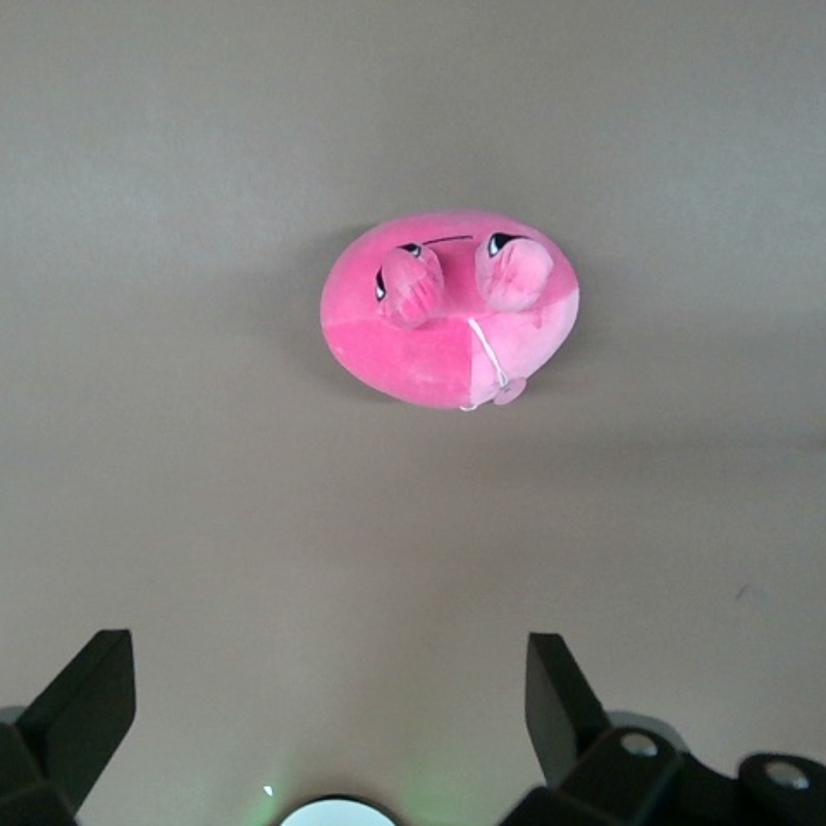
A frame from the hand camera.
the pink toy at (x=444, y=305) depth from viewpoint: 43.2 cm.
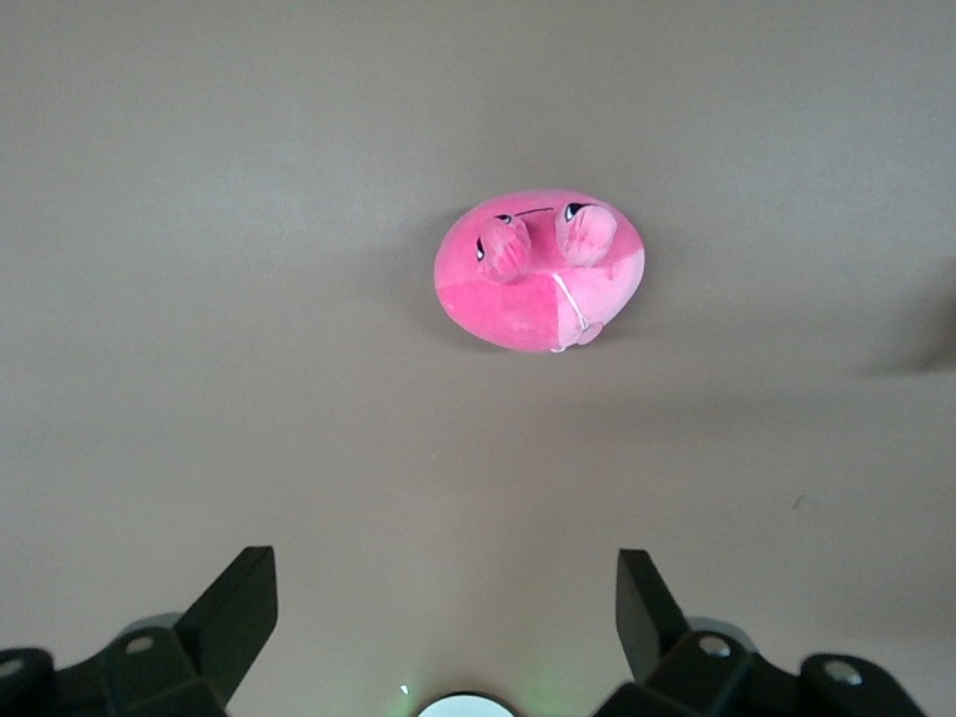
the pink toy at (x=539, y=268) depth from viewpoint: 46.6 cm.
